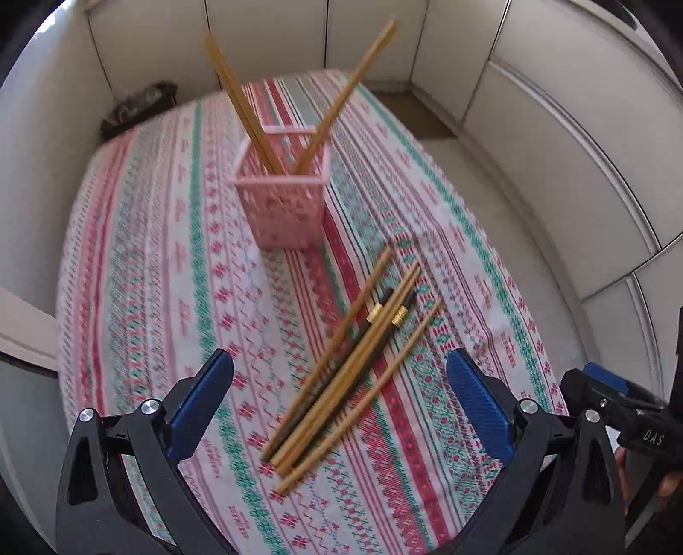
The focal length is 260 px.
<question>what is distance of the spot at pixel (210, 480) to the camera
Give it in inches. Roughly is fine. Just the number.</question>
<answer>6</answer>
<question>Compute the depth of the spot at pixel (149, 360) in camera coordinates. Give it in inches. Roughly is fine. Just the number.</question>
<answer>8</answer>
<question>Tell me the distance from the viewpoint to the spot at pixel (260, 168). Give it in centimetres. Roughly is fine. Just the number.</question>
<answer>21</answer>
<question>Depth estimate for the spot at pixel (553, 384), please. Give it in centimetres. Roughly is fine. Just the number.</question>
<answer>21</answer>
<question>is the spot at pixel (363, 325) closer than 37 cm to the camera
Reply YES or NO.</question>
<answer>YES</answer>
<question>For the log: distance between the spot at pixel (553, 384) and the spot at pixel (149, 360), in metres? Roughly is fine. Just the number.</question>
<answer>0.44</answer>
